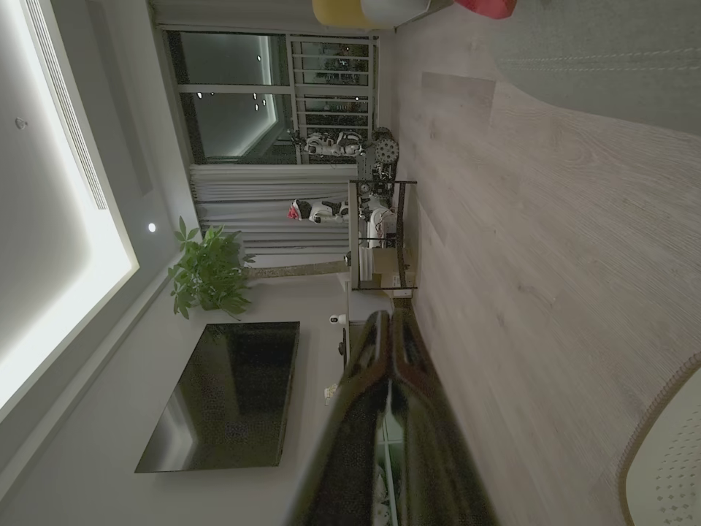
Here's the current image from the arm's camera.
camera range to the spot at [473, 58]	1.31 metres.
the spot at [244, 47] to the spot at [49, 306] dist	2.83 metres.
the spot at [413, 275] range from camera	2.63 metres.
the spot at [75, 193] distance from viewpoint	3.27 metres.
